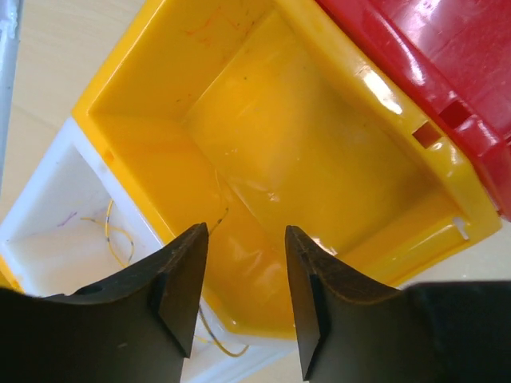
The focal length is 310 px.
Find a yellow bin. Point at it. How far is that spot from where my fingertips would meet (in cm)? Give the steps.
Where the fingertips would meet: pixel (245, 230), depth ≈ 14.9 cm
Yellow bin: pixel (238, 116), depth ≈ 21.0 cm
Ahead = object depth − fingertip depth = 21.0 − 14.9 = 6.1 cm
Right of the fingertips ≈ -0.7 cm
Down from the fingertips ≈ -7.0 cm
Total distance = √(ahead² + right² + down²) = √(6.1² + (-0.7)² + (-7.0)²) = 9.3 cm
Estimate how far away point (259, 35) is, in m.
0.20
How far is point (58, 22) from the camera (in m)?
0.26
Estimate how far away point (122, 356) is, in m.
0.06
